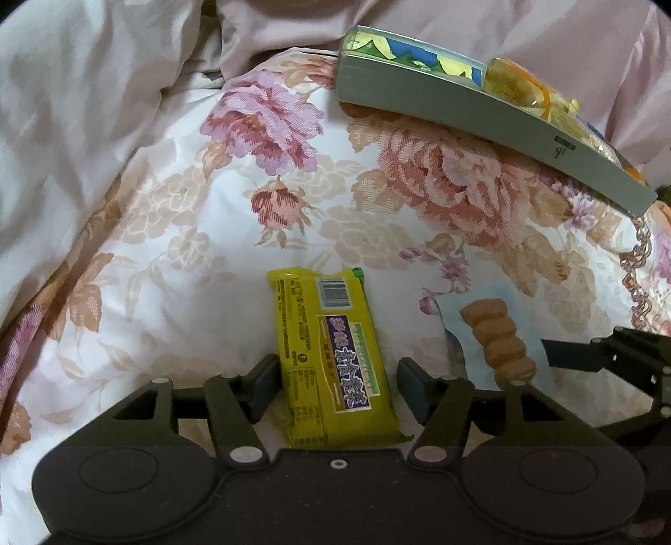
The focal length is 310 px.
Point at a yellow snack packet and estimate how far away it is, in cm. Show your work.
Pixel: (334, 379)
Edges: (281, 363), (378, 351)
Size in the image = √((378 - 281)² + (363 - 351)²) = 98 px
True size ≈ 4.6 cm
Depth = focal length · true size / size in the image = 310 · 4.6 / 98 = 14.6 cm
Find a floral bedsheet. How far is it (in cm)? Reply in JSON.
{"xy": [248, 178], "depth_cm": 21.0}
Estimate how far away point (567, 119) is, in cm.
18.0
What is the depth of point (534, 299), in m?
0.212
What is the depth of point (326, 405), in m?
0.129
